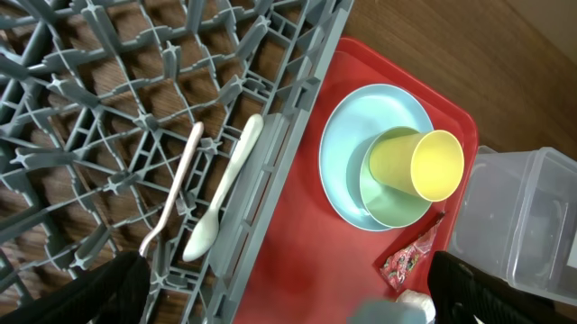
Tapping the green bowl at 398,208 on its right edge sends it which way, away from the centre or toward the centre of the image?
Toward the centre
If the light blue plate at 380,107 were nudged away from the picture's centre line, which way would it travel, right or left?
Right
